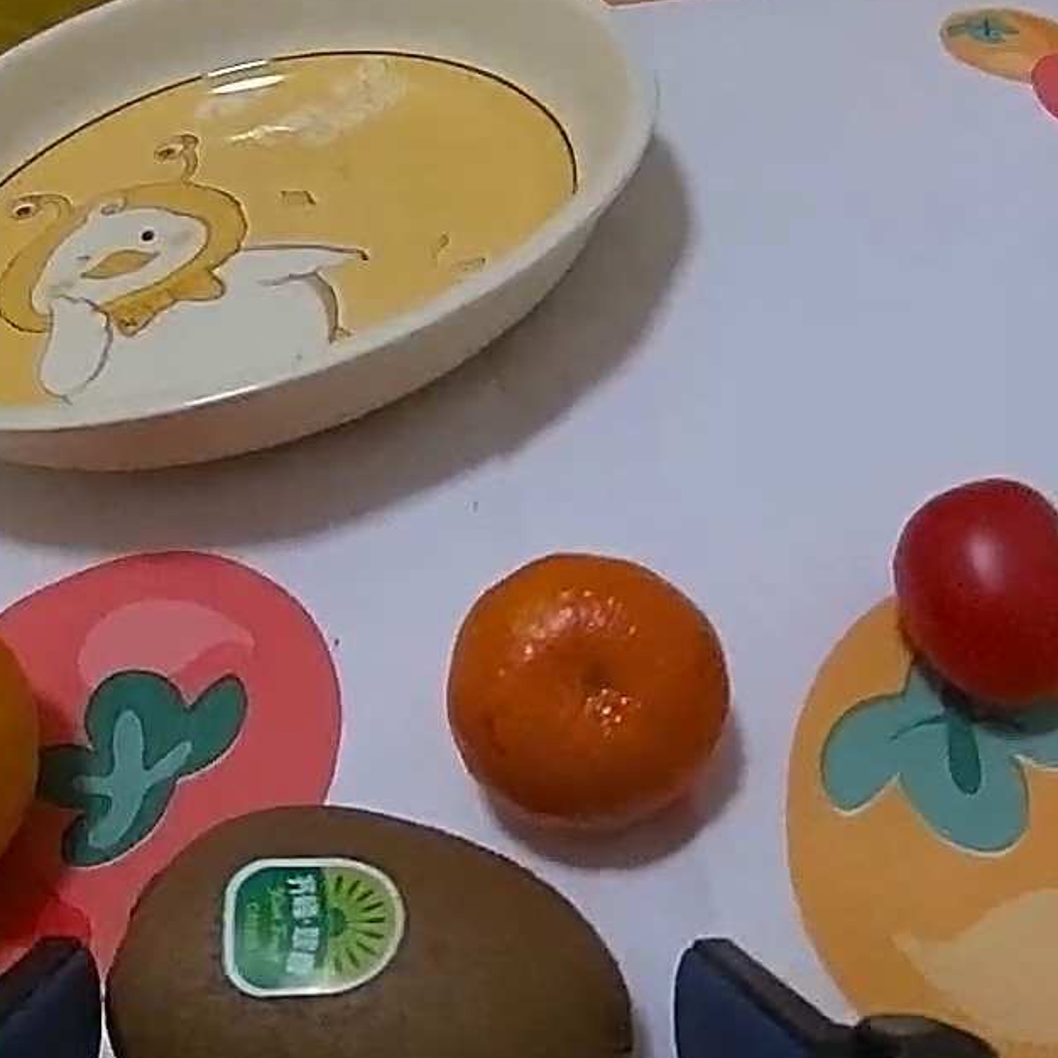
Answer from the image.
> If every pixel's x is replaced by image width minus x, does the brown kiwi at pixel <374, 1003> then sit to the right or left of the small mandarin at pixel <585, 687>?
a. left
b. right
b. right
> If a robot asked for the leftmost of the small mandarin at pixel <585, 687> and the brown kiwi at pixel <374, 1003> picked the small mandarin at pixel <585, 687>, did it make a mistake?
a. yes
b. no
a. yes
